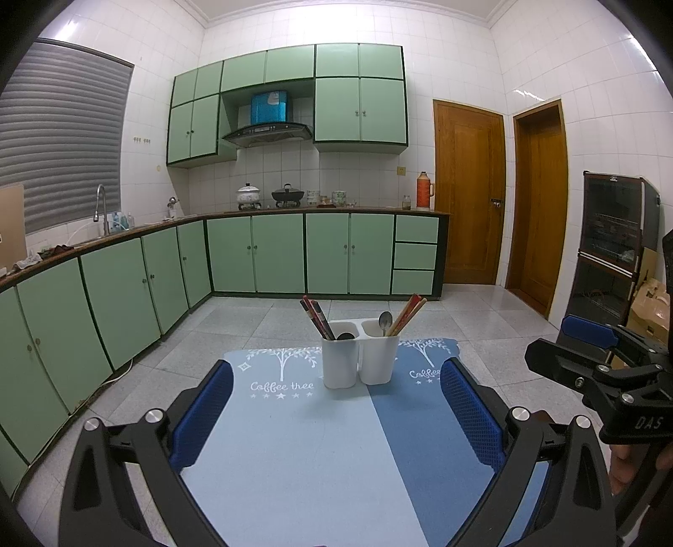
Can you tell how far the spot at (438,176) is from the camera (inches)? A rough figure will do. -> The distance between the lens and the spot at (438,176) is 91 in.
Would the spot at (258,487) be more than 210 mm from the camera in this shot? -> yes
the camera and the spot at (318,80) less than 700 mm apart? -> no
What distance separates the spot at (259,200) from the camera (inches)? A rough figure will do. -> The spot at (259,200) sits 89 in from the camera.
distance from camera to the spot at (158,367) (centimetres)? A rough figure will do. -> The distance between the lens and the spot at (158,367) is 122 cm.
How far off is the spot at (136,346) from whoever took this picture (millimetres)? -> The depth of the spot at (136,346) is 1220 mm.
